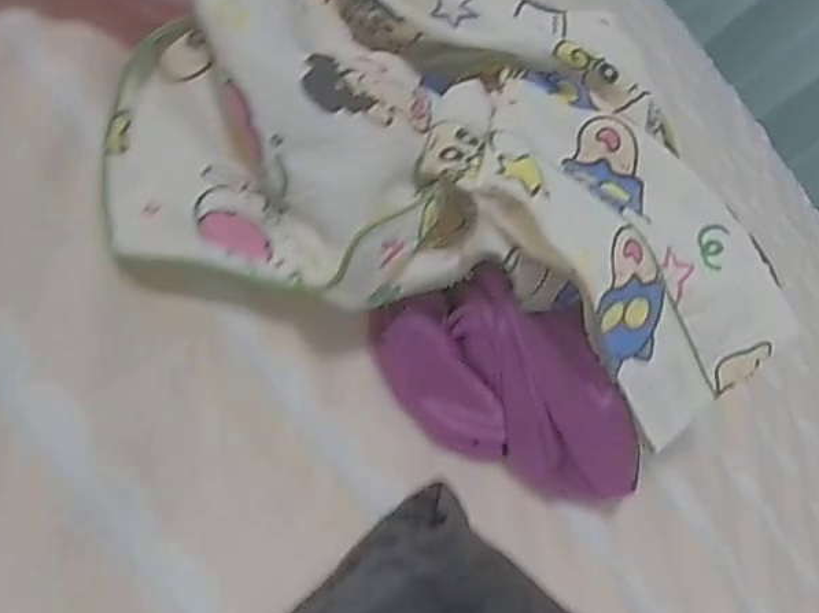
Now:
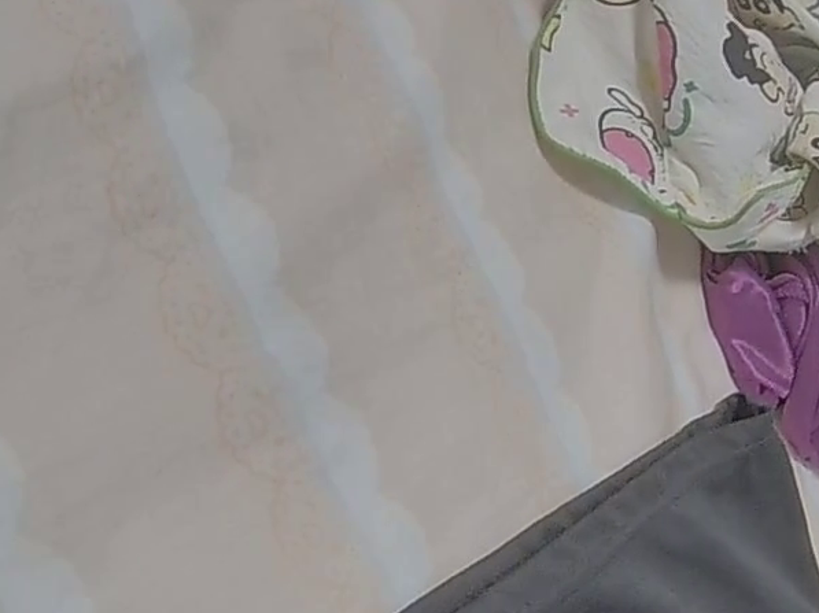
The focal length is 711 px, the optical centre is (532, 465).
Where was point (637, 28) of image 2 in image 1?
[214, 95]
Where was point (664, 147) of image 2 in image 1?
[281, 213]
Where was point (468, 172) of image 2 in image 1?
[12, 327]
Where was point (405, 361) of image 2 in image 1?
out of view
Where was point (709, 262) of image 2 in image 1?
[371, 321]
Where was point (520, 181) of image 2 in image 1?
[84, 314]
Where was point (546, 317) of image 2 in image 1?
[133, 458]
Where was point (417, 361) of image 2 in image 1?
out of view
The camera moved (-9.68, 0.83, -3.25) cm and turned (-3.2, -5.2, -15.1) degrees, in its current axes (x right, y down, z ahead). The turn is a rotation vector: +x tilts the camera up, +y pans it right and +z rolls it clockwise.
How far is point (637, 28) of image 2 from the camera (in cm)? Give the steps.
Same point in image 1: (214, 95)
Lens distortion: too large to triangulate
Depth by eye ≈ 25.6 cm
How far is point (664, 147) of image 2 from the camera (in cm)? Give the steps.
Same point in image 1: (281, 213)
Lens distortion: too large to triangulate
Depth by eye ≈ 27.6 cm
